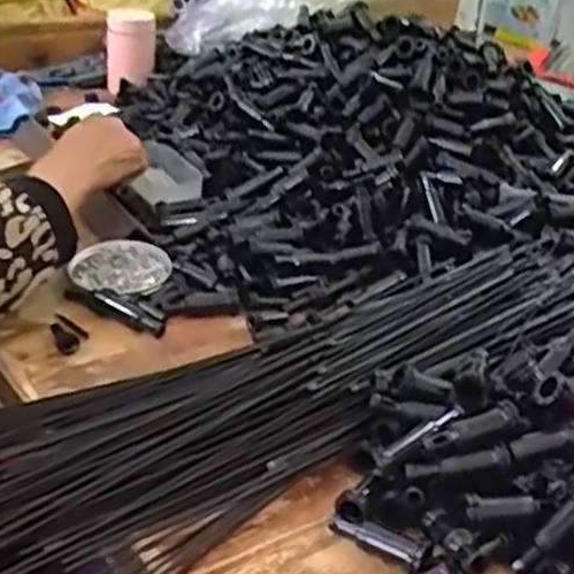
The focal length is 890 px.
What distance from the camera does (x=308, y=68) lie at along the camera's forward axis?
40.53 inches

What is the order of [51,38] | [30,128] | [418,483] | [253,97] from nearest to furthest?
[418,483]
[253,97]
[30,128]
[51,38]

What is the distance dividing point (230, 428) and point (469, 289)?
0.239 metres

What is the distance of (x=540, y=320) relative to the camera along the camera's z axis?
69.9cm

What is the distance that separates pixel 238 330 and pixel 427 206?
25.4 cm

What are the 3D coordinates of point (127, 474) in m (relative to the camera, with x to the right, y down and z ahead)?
(-0.104, 0.122, 0.577)

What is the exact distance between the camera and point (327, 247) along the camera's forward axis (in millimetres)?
844

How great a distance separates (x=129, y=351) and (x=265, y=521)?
21.0cm

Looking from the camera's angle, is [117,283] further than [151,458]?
Yes

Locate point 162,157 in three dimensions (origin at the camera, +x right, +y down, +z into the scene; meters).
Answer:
(-0.136, -0.142, 0.969)

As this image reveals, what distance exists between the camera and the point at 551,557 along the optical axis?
0.536 metres

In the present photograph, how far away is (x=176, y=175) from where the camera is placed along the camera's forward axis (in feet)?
3.068

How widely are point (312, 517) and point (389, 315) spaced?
0.190 meters

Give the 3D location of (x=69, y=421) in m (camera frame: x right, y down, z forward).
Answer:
(-0.152, 0.094, 0.624)

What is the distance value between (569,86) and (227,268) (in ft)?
2.497

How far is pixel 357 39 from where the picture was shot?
105.0cm

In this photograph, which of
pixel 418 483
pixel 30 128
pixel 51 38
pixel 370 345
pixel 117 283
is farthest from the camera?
pixel 51 38

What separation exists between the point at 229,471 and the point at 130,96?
74.0cm

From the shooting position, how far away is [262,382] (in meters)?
0.641

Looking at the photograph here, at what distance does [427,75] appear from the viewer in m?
0.984

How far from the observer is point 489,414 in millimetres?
574

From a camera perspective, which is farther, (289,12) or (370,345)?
(289,12)
